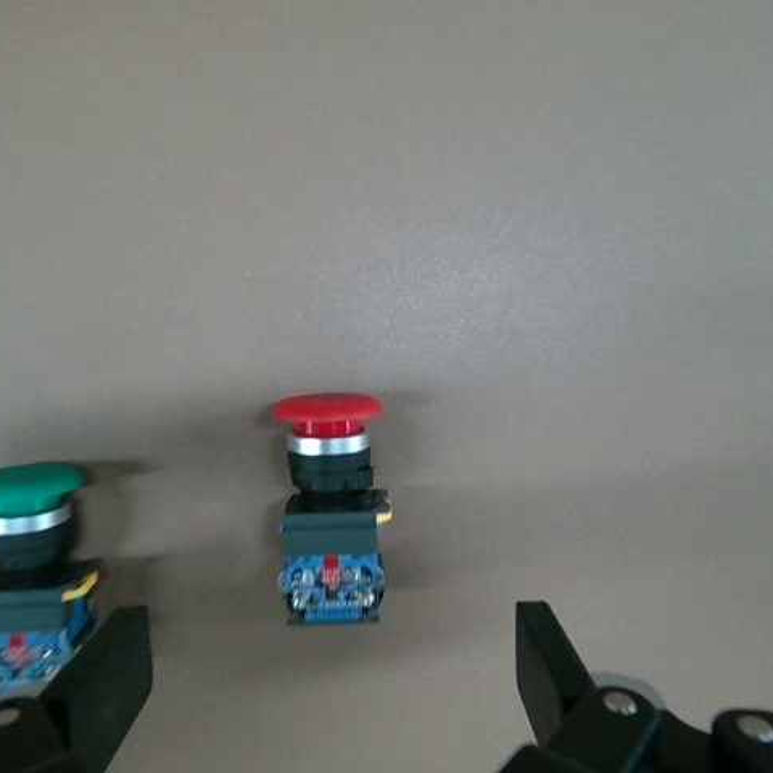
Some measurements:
What left-right and up-down translation of the end effector aligns it with the red button at [329, 414], leaving depth alone? Give it in cm.
Approximately 0.4 cm left and 4.4 cm up.
How far in the gripper's pointing direction does the red button at [329, 414] lie beyond the fingertips? Give it in cm.
About 5.9 cm.
